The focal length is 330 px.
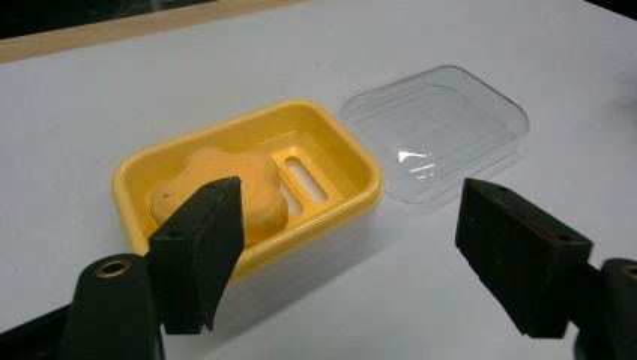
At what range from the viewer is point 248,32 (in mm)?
336

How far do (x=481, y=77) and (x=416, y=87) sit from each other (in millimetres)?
74

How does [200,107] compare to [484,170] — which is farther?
[200,107]

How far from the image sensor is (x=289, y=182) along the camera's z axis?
20.7cm

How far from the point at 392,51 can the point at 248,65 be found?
146 millimetres

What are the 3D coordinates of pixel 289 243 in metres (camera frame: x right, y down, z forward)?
(-0.014, 0.030, 0.153)

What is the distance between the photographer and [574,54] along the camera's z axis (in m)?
0.356

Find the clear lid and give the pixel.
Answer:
(437, 131)

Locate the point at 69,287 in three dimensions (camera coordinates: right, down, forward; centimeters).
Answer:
(-12.7, 5.5, 16.5)

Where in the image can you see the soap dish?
(313, 210)

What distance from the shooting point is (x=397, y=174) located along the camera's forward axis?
0.745ft

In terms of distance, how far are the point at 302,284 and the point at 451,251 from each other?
0.296ft

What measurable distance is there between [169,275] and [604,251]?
0.249 metres

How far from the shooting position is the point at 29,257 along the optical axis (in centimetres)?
17.4

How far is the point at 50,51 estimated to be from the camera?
1.060ft

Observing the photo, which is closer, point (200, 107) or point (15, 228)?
point (15, 228)

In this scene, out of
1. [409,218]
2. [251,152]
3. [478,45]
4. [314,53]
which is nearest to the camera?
[251,152]

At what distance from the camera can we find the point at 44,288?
16.4 cm

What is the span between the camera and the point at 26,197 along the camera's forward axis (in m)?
0.196
